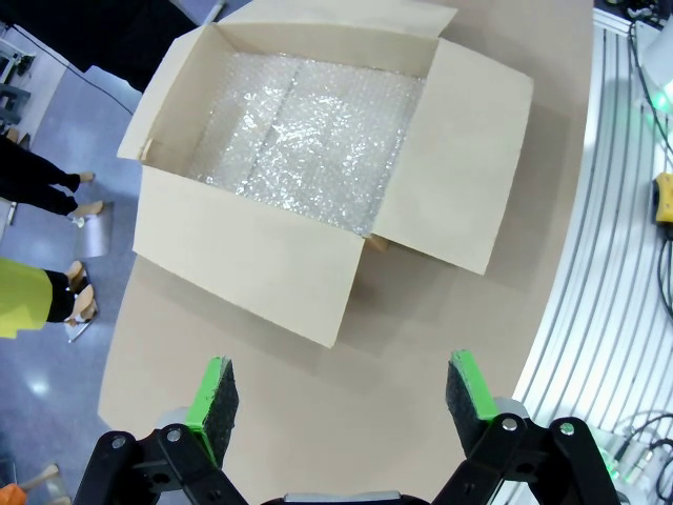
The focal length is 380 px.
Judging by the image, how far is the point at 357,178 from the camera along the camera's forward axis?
1.580 ft

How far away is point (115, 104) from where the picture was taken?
204.8cm

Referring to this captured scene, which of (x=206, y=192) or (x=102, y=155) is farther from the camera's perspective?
(x=102, y=155)

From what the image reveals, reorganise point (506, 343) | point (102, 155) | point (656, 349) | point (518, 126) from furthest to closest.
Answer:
point (102, 155) > point (656, 349) > point (506, 343) > point (518, 126)

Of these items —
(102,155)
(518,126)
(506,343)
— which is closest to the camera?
(518,126)

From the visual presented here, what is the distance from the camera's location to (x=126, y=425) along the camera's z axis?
0.550 metres

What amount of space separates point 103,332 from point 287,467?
1708 mm

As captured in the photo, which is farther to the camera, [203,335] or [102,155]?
[102,155]

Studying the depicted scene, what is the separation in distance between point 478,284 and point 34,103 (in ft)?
12.693

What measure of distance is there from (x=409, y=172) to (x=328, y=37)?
25.3cm

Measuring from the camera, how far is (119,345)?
1.897ft

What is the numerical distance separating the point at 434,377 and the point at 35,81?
13.837 feet

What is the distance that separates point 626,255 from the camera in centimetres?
49.1

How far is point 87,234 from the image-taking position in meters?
1.896

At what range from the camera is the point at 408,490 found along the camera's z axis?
41.0cm

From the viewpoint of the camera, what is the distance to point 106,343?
169.7cm

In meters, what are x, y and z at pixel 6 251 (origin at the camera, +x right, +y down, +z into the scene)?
(-2.634, -0.050, 2.230)

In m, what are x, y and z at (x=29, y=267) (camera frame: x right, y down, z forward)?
(-1.368, 0.042, 1.314)

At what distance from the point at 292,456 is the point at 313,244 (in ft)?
0.945

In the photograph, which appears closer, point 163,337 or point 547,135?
point 547,135

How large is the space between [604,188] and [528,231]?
9.88 inches

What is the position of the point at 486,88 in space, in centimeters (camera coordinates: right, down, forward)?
(16.5, -18.6, 36.8)

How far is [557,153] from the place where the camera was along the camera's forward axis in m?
0.419
